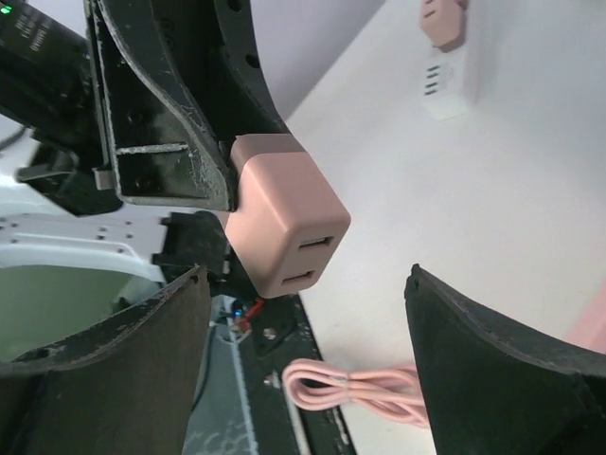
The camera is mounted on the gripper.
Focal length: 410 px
From the viewpoint of this photo, pixel (285, 257) is 125 mm away.
The picture puts pixel (445, 363) at a depth of 104 mm.
The z-distance from the camera to pixel (278, 128) is 161 mm.
Pixel (560, 305) and pixel (364, 50) sit about 447 mm from each other.
The distance of pixel (372, 220) from pixel (278, 128) is about 308 mm.
Of pixel (560, 305) and pixel (372, 220), the shallower in depth is pixel (560, 305).
